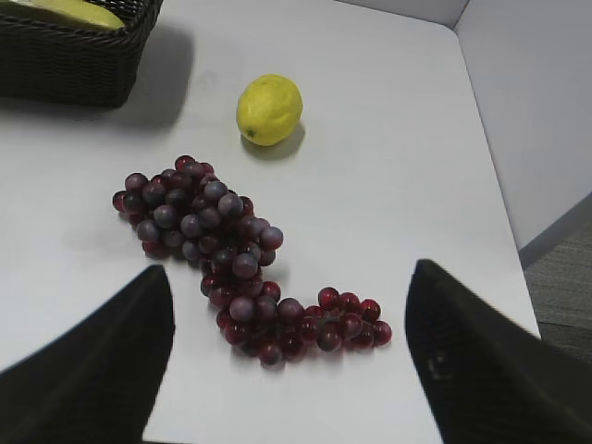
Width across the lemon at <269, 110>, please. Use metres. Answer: Roughly 0.058 metres.
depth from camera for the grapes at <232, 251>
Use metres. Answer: Roughly 0.316 metres.
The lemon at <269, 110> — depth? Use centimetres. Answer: Roughly 40.0 centimetres.
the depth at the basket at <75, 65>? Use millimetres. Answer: Roughly 380 millimetres.
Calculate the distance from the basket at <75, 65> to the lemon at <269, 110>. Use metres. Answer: Roughly 0.164 metres.
